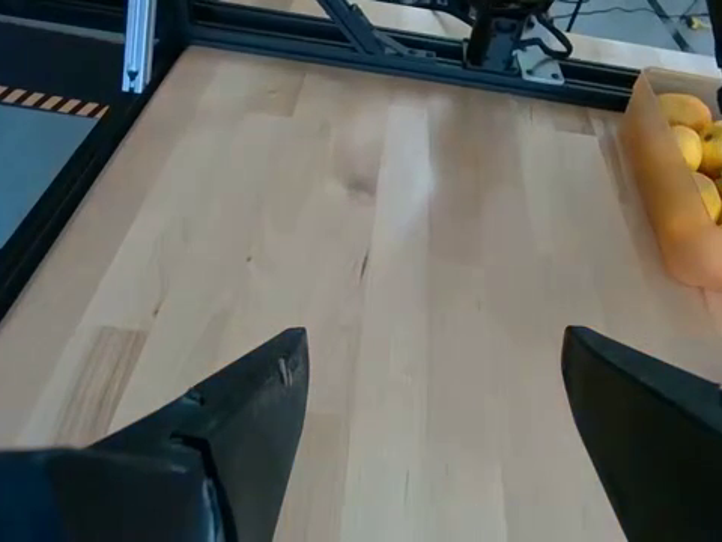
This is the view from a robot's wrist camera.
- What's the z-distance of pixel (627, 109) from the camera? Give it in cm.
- Maybe 52.5 centimetres.
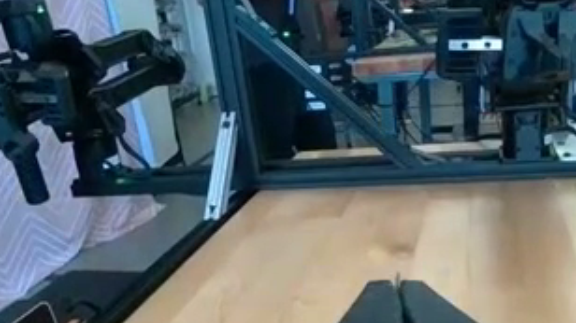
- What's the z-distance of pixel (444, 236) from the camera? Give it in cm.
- Maybe 57.4 centimetres.
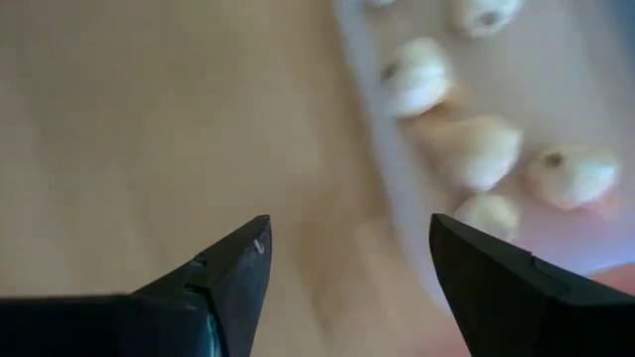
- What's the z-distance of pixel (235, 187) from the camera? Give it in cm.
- Maybe 22.6 centimetres.
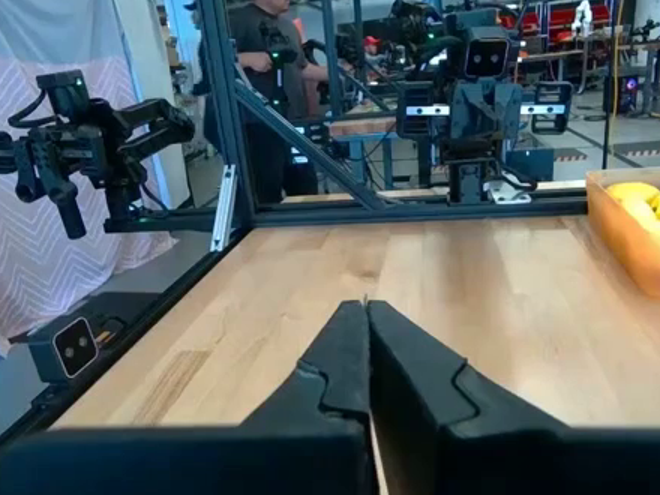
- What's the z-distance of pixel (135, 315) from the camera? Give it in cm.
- Maybe 52.2 centimetres.
